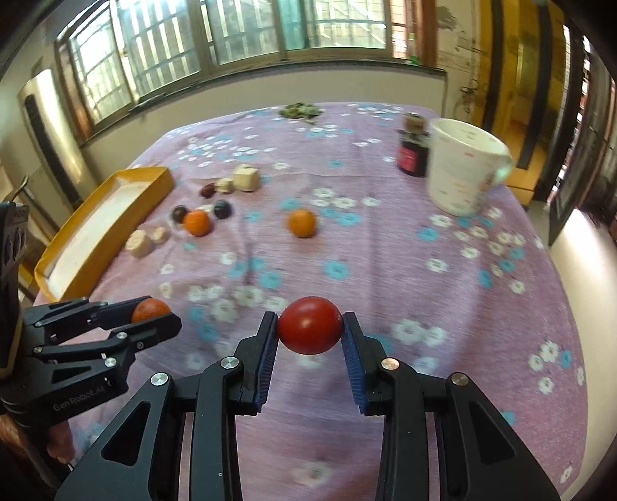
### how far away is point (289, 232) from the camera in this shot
Depth: 26.7 centimeters.

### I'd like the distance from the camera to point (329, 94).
Depth: 107.7 centimeters.

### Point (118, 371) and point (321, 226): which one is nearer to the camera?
The nearer one is point (118, 371).

